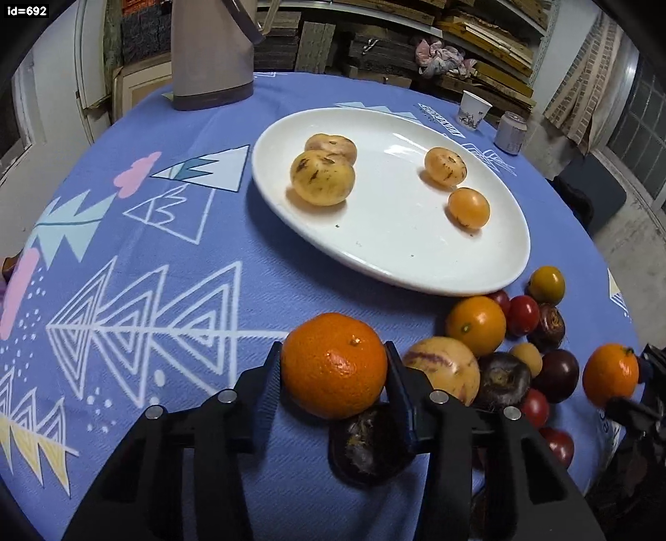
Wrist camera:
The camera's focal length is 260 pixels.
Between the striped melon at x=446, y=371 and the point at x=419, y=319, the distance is 5 centimetres.
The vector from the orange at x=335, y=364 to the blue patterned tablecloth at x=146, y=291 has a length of 13 centimetres.
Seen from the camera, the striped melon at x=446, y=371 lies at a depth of 10 centimetres.
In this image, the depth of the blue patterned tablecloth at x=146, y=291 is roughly 13 centimetres.
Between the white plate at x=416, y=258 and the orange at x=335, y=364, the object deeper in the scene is the white plate.
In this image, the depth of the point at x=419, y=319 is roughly 16 centimetres.
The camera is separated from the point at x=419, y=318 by 16 centimetres.
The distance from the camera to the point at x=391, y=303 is 16 centimetres.
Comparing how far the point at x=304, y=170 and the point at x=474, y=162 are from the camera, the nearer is the point at x=304, y=170.
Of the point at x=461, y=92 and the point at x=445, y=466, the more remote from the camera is the point at x=461, y=92.
